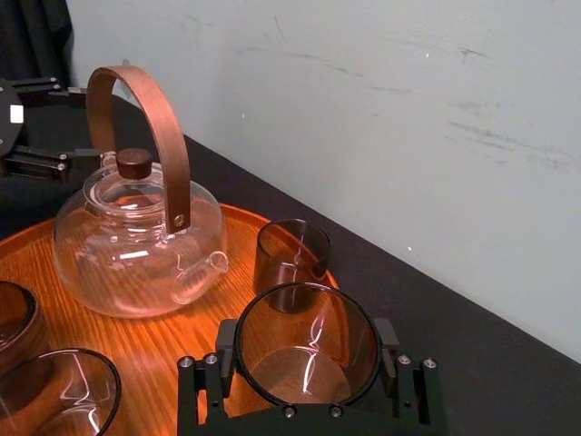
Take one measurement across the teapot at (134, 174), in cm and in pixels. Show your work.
Real size ~ 18.5 cm
Edge pixels: (127, 65), (144, 316)
Size in pixels = sqrt((144 - 127)**2 + (316 - 65)**2) = 252 px
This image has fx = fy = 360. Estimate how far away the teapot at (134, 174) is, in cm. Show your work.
Distance from the camera = focal length * real size / size in pixels = 360 * 18.5 / 252 = 26.4 cm
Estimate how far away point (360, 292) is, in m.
0.366
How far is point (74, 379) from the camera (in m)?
0.216
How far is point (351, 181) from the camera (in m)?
0.441
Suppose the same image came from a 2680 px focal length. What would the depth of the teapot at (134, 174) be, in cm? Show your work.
Distance from the camera = focal length * real size / size in pixels = 2680 * 18.5 / 252 = 196.7 cm
